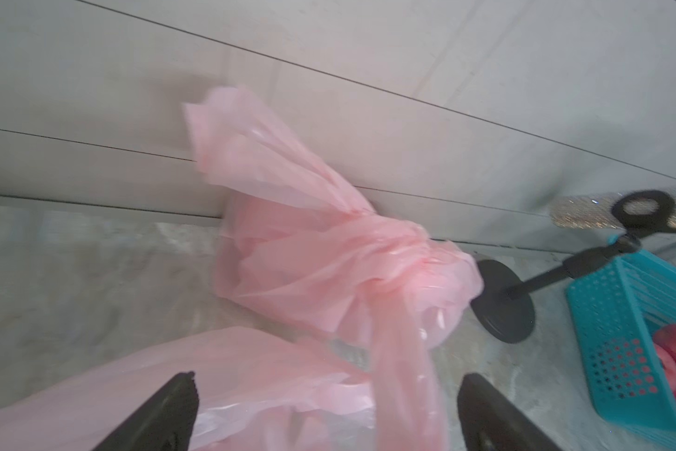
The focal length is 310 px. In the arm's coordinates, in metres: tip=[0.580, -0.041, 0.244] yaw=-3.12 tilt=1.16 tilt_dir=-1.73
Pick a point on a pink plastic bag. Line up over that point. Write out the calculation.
Pink plastic bag: pixel (340, 270)
Spot straight below the gripper: (232, 429)
Offset right in the image ≈ 0.035 m
Offset up in the image ≈ 0.072 m
Image right, in the arm's axes = (cos(yaw), sin(yaw)) = (cos(-3.12), sin(-3.12)) = (-1.000, -0.022)
Image up, in the arm's axes = (-sin(yaw), cos(yaw)) = (0.022, -1.000)
Move = offset right × image right + offset up × image up = 0.035 × (-1.000, -0.022) + 0.072 × (0.022, -1.000) = (-0.033, -0.073) m
Goal = tip + move = (0.580, -0.041) + (-0.033, -0.073) = (0.547, -0.114) m
Distance to move = √((-0.033)² + (-0.073)²) = 0.080 m
Lined up to begin with (within 0.02 m)? 0.080 ≥ 0.02, so no
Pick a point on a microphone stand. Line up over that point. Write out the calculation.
Microphone stand: pixel (502, 305)
Spot straight below the gripper: (232, 429)
Offset right in the image ≈ 0.337 m
Offset up in the image ≈ 0.137 m
Image right, in the arm's axes = (cos(yaw), sin(yaw)) = (cos(-3.12), sin(-3.12)) = (-1.000, -0.022)
Image up, in the arm's axes = (-sin(yaw), cos(yaw)) = (0.022, -1.000)
Move = offset right × image right + offset up × image up = 0.337 × (-1.000, -0.022) + 0.137 × (0.022, -1.000) = (-0.334, -0.144) m
Goal = tip + move = (0.580, -0.041) + (-0.334, -0.144) = (0.246, -0.185) m
Distance to move = √((-0.334)² + (-0.144)²) = 0.364 m
Lined up to begin with (within 0.02 m)? 0.364 ≥ 0.02, so no
